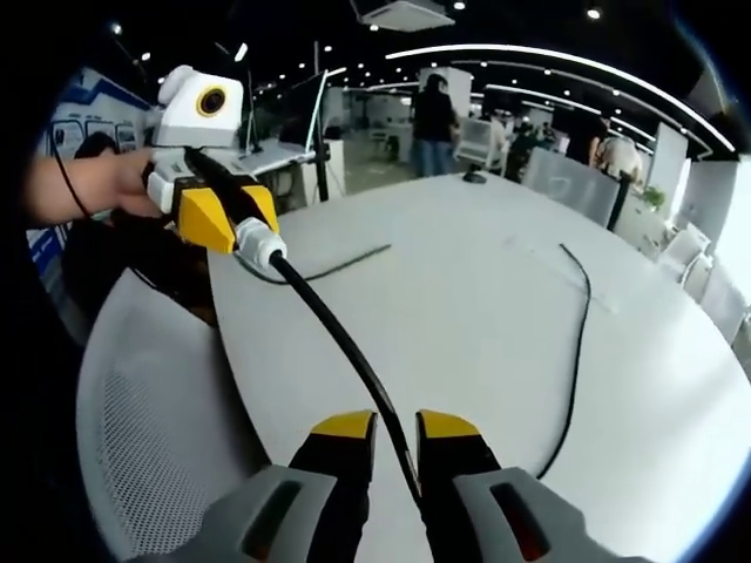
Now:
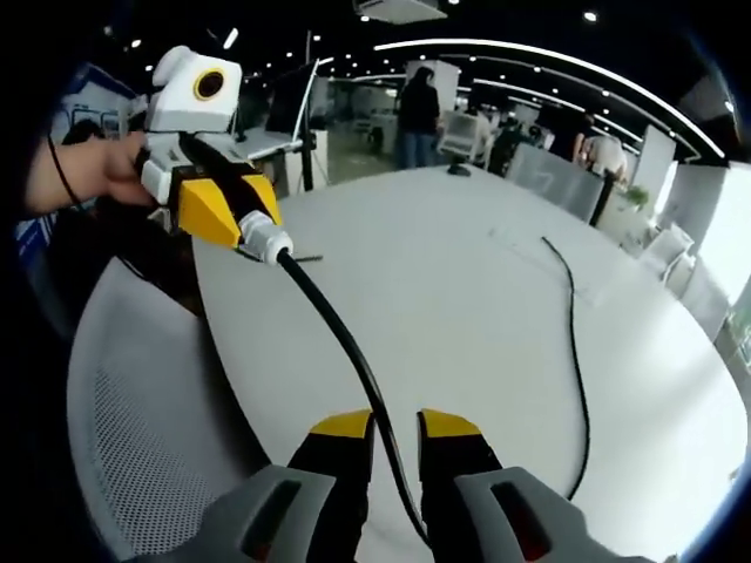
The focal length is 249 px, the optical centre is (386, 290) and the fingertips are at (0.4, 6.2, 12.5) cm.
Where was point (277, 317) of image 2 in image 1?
[288, 328]
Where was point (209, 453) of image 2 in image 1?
[215, 454]
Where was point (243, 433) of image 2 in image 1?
[248, 435]
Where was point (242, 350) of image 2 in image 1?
[252, 359]
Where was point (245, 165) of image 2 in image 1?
[246, 177]
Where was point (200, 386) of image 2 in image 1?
[210, 391]
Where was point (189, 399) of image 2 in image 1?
[198, 404]
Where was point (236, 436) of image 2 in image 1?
[242, 439]
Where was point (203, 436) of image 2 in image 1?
[210, 438]
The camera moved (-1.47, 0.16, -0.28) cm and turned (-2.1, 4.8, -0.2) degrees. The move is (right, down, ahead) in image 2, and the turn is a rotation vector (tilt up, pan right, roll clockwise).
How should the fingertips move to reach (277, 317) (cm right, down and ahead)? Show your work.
Match in image 1: (288, 328)
Lens distortion: too large to triangulate
Depth ≈ 32.1 cm
Right of the camera ≈ -15.1 cm
Down from the camera ≈ 3.7 cm
From the fingertips = (right, down, depth) - fingertips = (-15.1, 3.7, 32.1) - (0.4, 6.2, 12.5) = (-15.5, -2.5, 19.6) cm
Between the fingers? no
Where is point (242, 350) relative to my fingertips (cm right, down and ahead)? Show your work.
Match in image 1: (252, 359)
Lens distortion: too large to triangulate
Depth ≈ 27.5 cm
Right of the camera ≈ -18.6 cm
Down from the camera ≈ 7.6 cm
From the fingertips = (right, down, depth) - fingertips = (-18.6, 7.6, 27.5) - (0.4, 6.2, 12.5) = (-19.0, 1.4, 15.0) cm
Between the fingers? no
